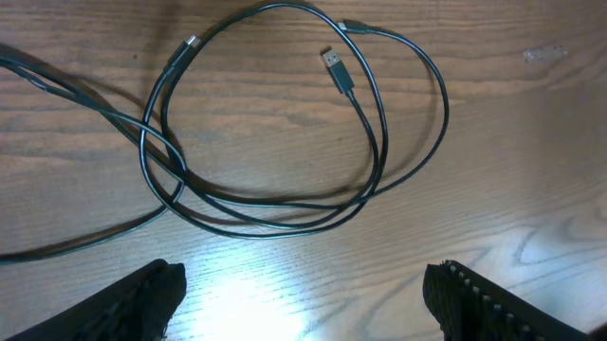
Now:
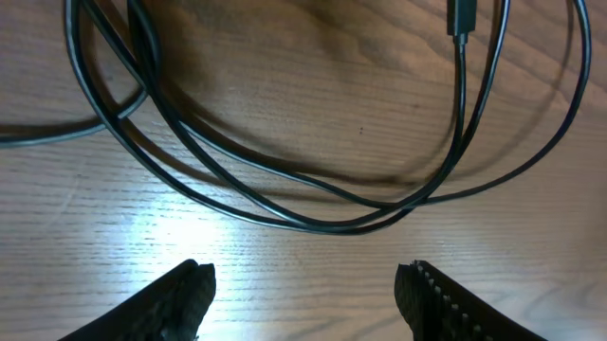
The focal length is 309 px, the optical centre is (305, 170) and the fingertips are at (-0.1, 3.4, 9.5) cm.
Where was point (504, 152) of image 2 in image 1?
[419, 145]
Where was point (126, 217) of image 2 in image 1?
[189, 259]
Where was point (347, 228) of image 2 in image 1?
[325, 225]
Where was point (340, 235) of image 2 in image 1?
[323, 232]
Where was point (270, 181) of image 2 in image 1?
[266, 213]
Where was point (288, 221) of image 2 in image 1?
[285, 231]
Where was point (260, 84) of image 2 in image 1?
[240, 160]
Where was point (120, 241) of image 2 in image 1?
[190, 275]
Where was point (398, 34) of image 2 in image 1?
[310, 105]
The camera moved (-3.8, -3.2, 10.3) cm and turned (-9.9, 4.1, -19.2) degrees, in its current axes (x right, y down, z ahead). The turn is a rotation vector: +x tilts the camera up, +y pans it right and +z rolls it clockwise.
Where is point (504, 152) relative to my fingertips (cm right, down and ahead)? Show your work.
In image 1: (419, 145)
Lens distortion: small
Corrected for the turn = (419, 145) rotated by (9.9, -4.1, 19.2) degrees = (407, 128)
Parallax in x = 407 - 504 = -97 px
Pixels from centre = 407 - 305 = 102 px
Depth = (focal length * move right - pixels from centre * move ahead) / parallax = (309 * (-3.8) - 102 * 10.3) / (-97) = (-1174.2 - 1050.6) / (-97) = -2224.8 / (-97) = 22.9 cm
Right of the camera = (x - centre x) * depth / focal length = (504 - 305) * 22.9 / 309 = 14.7 cm
Down from the camera = (y - centre y) * depth / focal length = (152 - 170) * 22.9 / 309 = -1.3 cm
From the fingertips = (right, down, depth) - fingertips = (14.7, -1.3, 22.9) - (-0.1, 3.4, 9.5) = (14.8, -4.7, 13.4) cm
Between the fingers? no
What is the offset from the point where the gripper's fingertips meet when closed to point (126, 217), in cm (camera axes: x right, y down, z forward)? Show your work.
In image 1: (189, 259)
Lens distortion: small
Corrected for the turn = (189, 259) rotated by (9.9, -4.1, 19.2) degrees = (152, 160)
Parallax in y = 160 - 217 = -57 px
Pixels from centre = 160 - 170 = -10 px
Depth = (focal length * move down - pixels from centre * move ahead) / parallax = (309 * (-3.2) - (-10) * 10.3) / (-57) = (-988.8 - (-103)) / (-57) = -885.8 / (-57) = 15.5 cm
Right of the camera = (x - centre x) * depth / focal length = (126 - 305) * 15.5 / 309 = -9.0 cm
Down from the camera = (y - centre y) * depth / focal length = (217 - 170) * 15.5 / 309 = 2.4 cm
From the fingertips = (right, down, depth) - fingertips = (-9.0, 2.4, 15.5) - (-0.1, 3.4, 9.5) = (-8.9, -1.0, 6.0) cm
Between the fingers? no
